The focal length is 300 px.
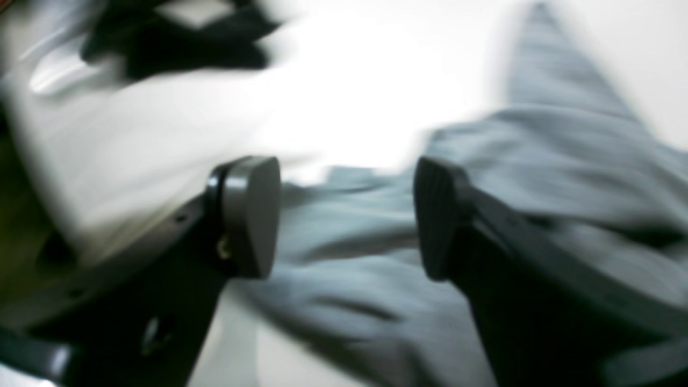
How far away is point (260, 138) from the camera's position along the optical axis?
329mm

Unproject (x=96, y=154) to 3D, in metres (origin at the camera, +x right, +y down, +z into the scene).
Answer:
(-0.286, -0.045, 0.336)

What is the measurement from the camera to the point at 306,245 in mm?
273

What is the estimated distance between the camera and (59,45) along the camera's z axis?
1.316 ft

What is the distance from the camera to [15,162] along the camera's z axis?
33.9 centimetres

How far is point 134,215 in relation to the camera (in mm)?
306

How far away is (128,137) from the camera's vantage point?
0.34 m

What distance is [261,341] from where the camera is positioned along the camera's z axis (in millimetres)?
255

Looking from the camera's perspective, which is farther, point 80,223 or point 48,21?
point 48,21

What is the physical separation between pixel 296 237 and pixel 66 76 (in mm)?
389

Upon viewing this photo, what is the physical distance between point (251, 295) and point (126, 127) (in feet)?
0.84

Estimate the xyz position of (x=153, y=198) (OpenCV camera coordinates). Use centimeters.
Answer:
(-20.3, 0.4, 31.2)

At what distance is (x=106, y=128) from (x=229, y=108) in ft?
0.49

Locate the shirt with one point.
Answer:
(349, 279)

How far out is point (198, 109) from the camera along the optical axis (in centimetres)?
34.9

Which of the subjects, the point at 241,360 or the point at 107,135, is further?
the point at 107,135

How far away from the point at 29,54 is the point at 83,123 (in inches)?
6.77
